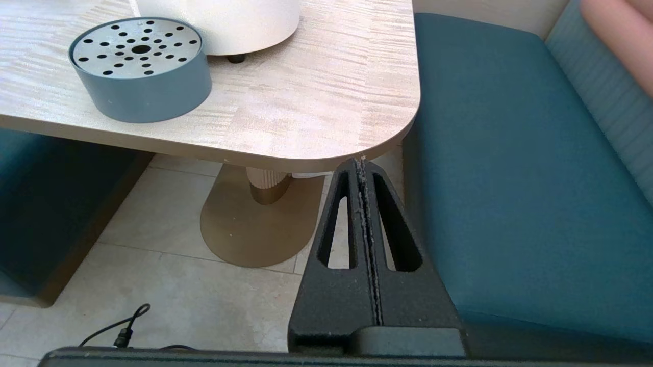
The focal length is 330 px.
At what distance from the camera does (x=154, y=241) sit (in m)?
1.015

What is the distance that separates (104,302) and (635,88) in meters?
1.447

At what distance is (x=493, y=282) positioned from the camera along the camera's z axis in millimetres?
532

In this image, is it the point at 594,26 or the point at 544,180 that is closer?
the point at 544,180

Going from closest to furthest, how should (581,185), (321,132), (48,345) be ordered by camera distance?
(321,132) → (581,185) → (48,345)

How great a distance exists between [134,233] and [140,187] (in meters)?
0.190

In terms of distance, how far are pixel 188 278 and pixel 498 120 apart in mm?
934

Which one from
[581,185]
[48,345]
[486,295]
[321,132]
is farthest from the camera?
[48,345]

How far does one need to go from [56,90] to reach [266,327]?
73.4cm

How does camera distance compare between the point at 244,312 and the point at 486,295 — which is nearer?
the point at 486,295

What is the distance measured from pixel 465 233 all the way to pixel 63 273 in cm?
101.5

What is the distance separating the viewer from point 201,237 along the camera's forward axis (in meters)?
1.030

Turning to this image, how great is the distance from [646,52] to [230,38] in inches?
35.67

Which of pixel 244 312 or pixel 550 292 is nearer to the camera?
pixel 550 292

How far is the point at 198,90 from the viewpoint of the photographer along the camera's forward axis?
0.334 m

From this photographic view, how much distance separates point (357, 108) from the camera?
356 mm

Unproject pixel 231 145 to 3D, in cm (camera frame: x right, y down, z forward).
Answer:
(-8.7, -3.7, 30.9)

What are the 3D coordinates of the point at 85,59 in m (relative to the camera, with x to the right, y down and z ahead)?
(-0.217, -0.114, 0.298)

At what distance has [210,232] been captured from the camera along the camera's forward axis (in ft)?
3.419

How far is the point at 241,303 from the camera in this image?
0.915m

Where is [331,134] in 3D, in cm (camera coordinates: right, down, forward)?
(0.6, -4.9, 32.3)

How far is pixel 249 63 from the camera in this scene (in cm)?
39.9

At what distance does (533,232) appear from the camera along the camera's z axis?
1.936 feet
